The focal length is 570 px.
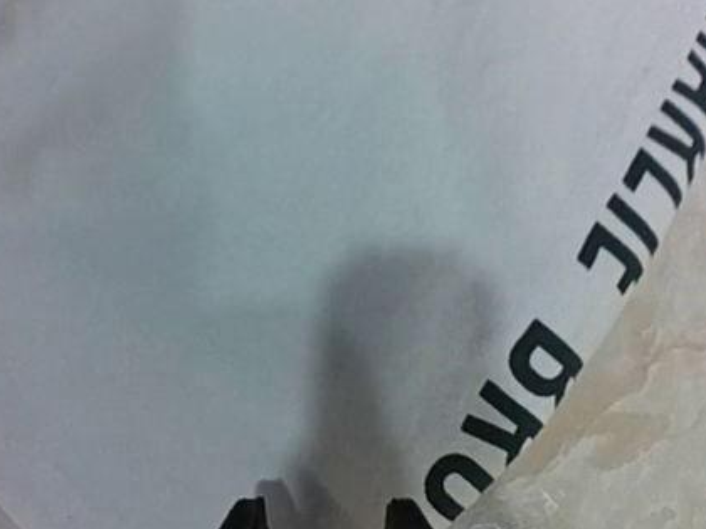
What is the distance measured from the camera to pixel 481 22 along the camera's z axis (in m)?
0.127

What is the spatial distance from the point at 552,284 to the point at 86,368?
11.5cm

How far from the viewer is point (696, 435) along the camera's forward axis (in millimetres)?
147

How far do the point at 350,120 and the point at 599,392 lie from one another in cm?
9.9

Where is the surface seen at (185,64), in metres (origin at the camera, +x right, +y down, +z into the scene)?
(-0.043, -0.051, 0.136)

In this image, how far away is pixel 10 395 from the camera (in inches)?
5.24

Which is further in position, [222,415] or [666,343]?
[666,343]

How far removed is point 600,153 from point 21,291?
15.0 cm

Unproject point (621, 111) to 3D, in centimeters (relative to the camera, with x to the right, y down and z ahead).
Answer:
(6.4, -3.5, 12.3)

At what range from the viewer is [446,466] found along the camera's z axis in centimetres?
11.6

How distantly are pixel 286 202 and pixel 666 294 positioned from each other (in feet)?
0.366

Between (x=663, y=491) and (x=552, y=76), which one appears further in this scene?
(x=663, y=491)

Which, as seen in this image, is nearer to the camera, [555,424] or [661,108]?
[661,108]

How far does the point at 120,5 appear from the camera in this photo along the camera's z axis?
0.454 ft

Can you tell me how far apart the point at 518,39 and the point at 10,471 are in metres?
0.174

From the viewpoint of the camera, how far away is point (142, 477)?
134 mm

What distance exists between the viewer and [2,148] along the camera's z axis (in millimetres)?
138

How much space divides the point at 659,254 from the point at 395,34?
0.097 meters

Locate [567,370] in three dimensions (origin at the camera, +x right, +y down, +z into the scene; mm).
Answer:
(47, 24, 119)

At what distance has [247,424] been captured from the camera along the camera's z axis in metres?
0.115

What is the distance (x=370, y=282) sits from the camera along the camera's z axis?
120 mm
